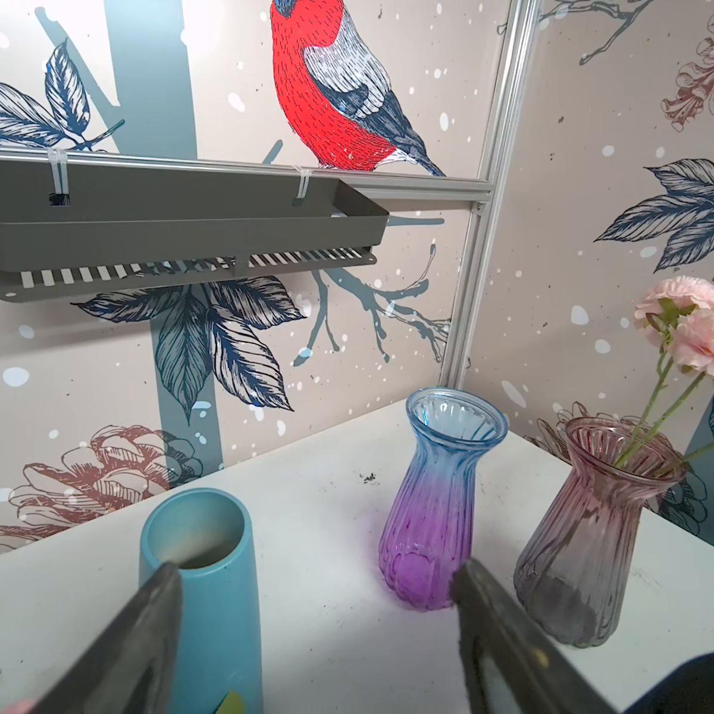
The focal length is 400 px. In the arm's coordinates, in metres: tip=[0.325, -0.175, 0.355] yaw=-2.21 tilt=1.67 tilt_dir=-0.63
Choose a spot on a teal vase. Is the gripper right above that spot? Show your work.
Teal vase: pixel (225, 617)
Where the gripper would land: below the image
Offset right in the image ≈ -0.050 m
Offset up in the image ≈ 0.115 m
Image right, in the arm's axes = (cos(yaw), sin(yaw)) = (cos(-2.21), sin(-2.21)) = (-0.597, -0.803)
Image up, in the arm's axes = (-sin(yaw), cos(yaw)) = (0.803, -0.597)
Move = offset right * image right + offset up * image up = -0.050 * (-0.597, -0.803) + 0.115 * (0.803, -0.597) = (0.122, -0.029) m
Target = tip + move = (0.325, -0.175) + (0.122, -0.029) = (0.447, -0.204) m
Distance to move = sqrt(0.122^2 + (-0.029)^2) = 0.125 m
Lined up (within 0.02 m)? 0.125 >= 0.02, so no
